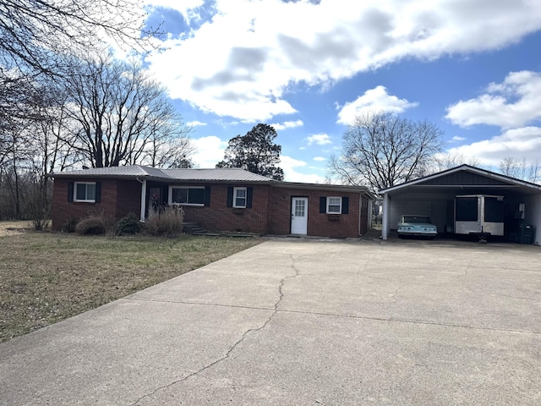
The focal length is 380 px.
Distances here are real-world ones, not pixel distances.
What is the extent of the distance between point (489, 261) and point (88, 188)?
754 inches

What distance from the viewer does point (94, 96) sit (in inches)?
1307

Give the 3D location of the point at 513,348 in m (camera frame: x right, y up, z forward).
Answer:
(2.81, -1.68, 4.40)

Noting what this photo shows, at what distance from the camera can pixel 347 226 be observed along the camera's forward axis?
19797 millimetres

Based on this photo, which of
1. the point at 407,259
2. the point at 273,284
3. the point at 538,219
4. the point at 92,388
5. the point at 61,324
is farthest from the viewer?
the point at 538,219

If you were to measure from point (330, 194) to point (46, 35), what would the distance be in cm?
1562

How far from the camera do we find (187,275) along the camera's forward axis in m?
8.60

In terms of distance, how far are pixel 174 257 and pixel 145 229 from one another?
725 cm

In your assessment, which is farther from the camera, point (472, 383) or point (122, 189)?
point (122, 189)

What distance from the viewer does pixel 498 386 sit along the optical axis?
341cm

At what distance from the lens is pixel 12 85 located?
551 centimetres

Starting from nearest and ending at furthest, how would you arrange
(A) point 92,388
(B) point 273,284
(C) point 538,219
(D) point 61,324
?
(A) point 92,388, (D) point 61,324, (B) point 273,284, (C) point 538,219

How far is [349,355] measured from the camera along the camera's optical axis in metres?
4.06

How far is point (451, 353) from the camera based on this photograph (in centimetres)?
419

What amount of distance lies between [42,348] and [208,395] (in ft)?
7.19

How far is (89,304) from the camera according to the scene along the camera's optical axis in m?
6.07

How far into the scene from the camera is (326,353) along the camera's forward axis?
412 centimetres

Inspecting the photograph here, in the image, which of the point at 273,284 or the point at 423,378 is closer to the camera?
the point at 423,378

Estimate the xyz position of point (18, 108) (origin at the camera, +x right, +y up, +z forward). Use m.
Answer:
(-3.71, 1.39, 5.59)

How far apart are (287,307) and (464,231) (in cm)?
1727

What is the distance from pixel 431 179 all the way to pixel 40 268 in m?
16.9

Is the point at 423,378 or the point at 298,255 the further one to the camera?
the point at 298,255

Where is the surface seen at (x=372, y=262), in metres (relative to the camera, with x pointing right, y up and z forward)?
(2.99, -1.75, 11.18)
